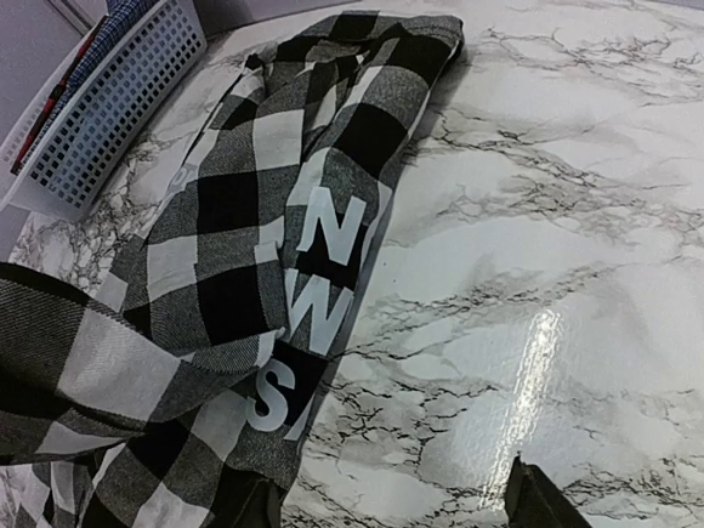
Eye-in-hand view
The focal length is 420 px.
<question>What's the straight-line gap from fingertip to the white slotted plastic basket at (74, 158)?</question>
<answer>~44.2 cm</answer>
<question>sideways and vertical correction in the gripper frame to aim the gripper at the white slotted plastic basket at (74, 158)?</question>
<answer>left by 31.4 cm; up by 6.0 cm</answer>
